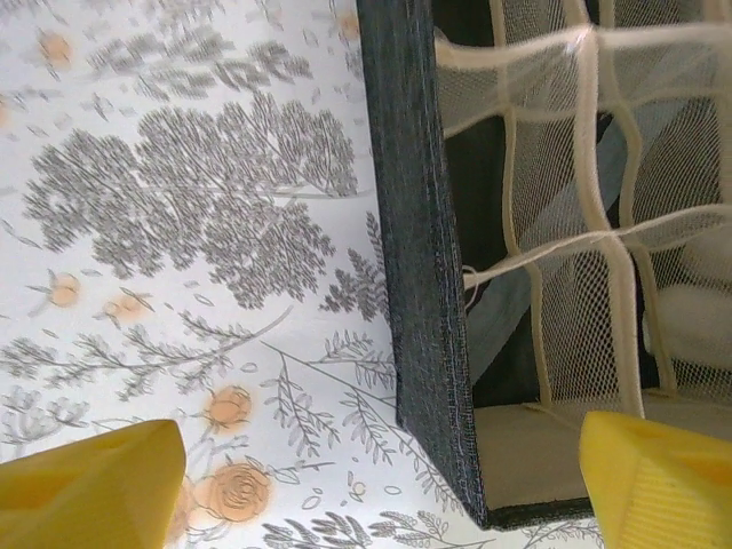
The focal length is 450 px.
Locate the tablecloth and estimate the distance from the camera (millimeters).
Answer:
(172, 229), 215 millimeters

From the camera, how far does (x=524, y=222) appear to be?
22.1 centimetres

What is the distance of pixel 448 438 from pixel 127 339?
0.16 meters

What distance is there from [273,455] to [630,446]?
17.3 cm

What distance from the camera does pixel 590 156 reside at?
157 mm

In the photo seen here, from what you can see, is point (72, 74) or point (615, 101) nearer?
point (72, 74)

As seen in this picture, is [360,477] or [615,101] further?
[615,101]

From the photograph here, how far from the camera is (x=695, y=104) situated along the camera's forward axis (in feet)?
0.84

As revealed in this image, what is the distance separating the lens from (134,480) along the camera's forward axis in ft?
0.26

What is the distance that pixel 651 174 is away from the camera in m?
0.24

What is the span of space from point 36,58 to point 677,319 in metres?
0.35

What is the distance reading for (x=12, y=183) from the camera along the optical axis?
0.679ft

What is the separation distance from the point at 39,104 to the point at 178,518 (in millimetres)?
207

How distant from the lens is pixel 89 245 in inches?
8.23

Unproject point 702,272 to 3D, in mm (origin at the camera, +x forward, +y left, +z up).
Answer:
(234, -177, 1)

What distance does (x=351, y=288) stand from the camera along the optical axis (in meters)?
0.22

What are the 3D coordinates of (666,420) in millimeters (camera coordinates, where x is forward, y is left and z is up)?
(195, -131, -64)
